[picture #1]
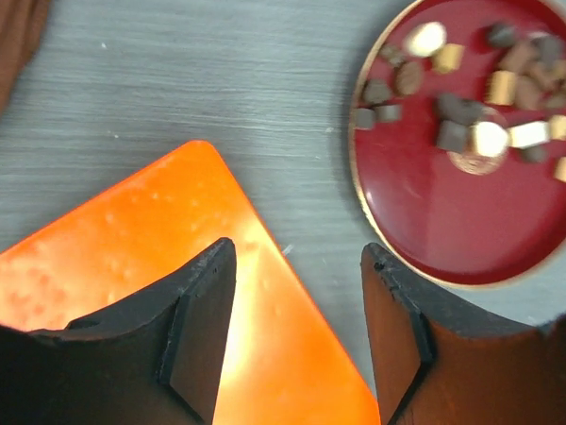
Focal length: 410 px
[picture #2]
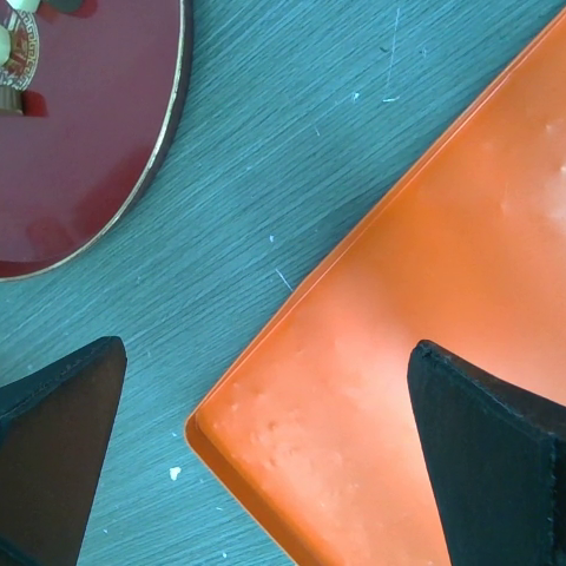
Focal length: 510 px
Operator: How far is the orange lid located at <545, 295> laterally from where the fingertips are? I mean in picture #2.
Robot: It's 13.6 cm right.
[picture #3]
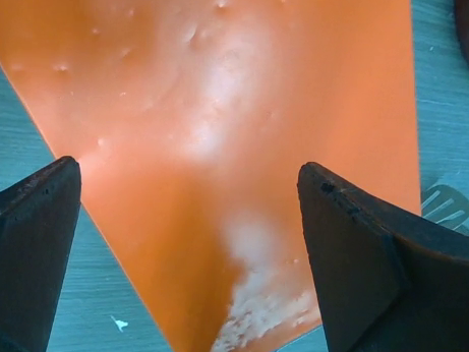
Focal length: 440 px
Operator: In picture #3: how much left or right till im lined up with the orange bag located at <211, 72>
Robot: About 1.0 cm right.
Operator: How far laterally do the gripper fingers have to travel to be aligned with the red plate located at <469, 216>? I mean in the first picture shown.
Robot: Best guess: 17.7 cm right.
